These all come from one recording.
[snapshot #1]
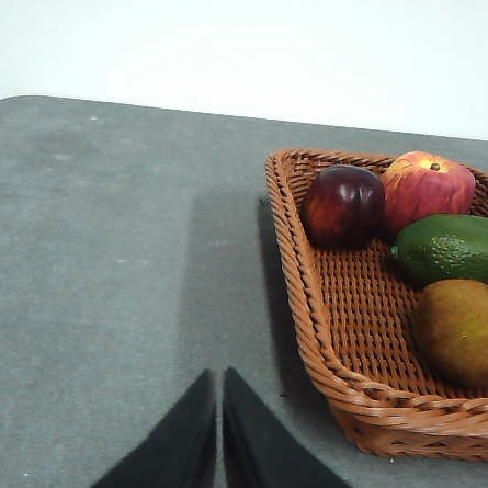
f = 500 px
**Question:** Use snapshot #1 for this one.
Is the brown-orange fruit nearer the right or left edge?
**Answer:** right

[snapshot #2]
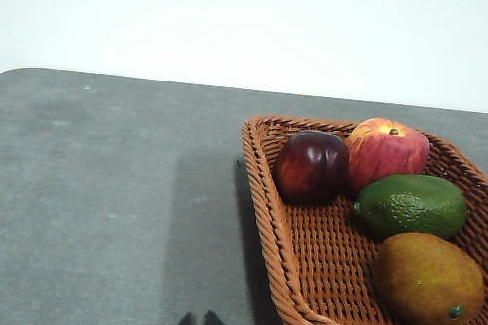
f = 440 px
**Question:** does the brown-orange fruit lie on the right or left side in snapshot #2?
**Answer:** right

